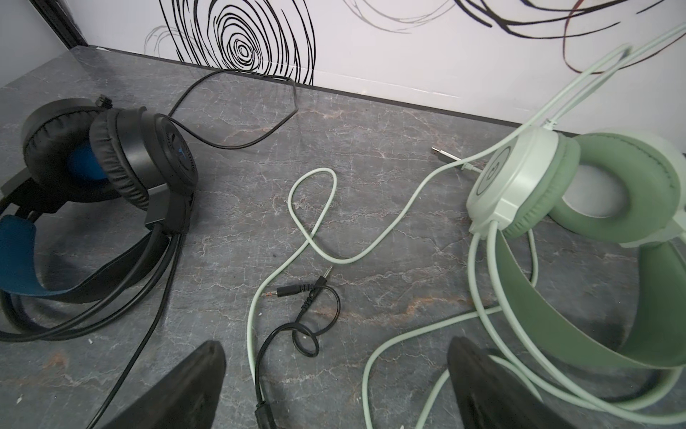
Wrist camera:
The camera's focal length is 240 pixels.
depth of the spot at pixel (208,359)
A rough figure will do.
roughly 8 centimeters
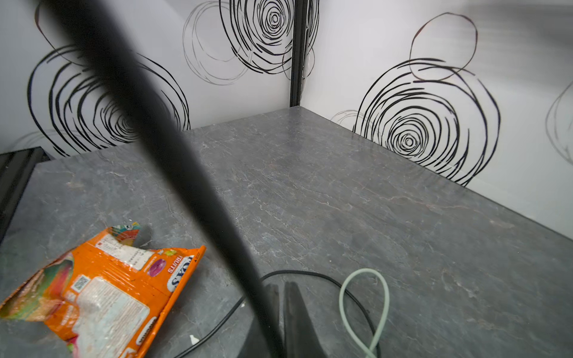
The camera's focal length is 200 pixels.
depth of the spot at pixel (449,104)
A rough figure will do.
roughly 44 centimeters
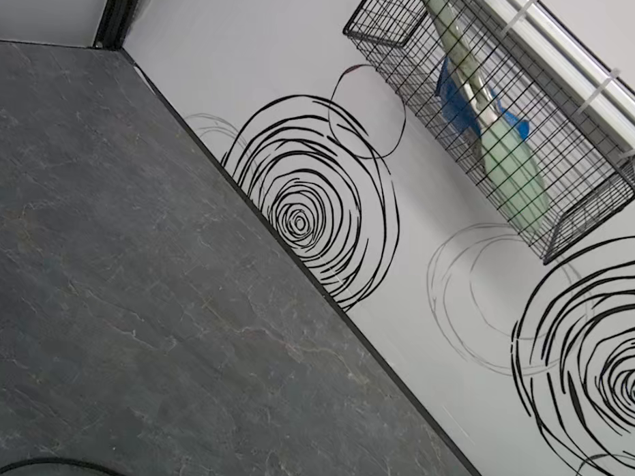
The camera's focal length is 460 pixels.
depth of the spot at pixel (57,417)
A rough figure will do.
roughly 38 centimeters
